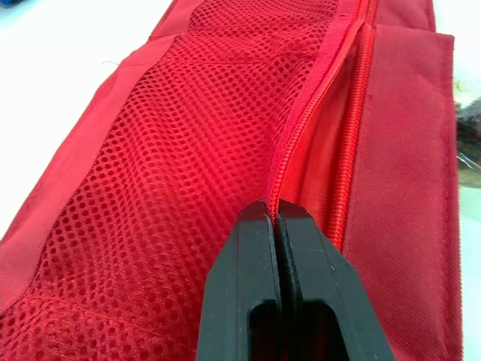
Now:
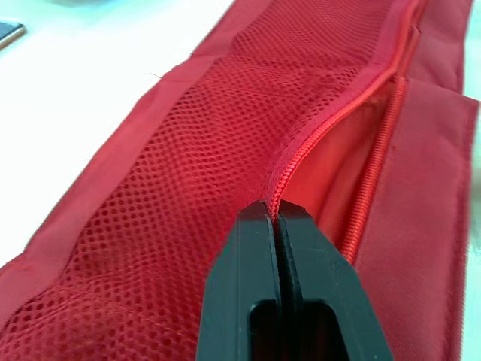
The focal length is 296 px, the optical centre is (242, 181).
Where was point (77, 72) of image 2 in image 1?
[27, 72]
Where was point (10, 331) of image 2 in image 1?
out of view
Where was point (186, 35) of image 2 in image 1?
[140, 19]
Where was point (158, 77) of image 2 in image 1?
[116, 64]
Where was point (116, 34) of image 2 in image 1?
[65, 29]
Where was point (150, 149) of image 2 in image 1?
[111, 132]
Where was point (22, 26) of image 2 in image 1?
out of view
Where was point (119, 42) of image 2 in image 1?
[70, 36]
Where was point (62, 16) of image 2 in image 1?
[4, 18]
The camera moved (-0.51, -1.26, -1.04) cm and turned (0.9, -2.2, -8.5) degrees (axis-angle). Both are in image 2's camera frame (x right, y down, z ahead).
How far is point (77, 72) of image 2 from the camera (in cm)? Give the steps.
Match in image 1: (27, 72)
Lens distortion: too large to triangulate
Depth by eye ≈ 23.5 cm
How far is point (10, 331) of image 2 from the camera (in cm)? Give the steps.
Match in image 1: out of view, so can't triangulate
Depth by eye ≈ 10.1 cm
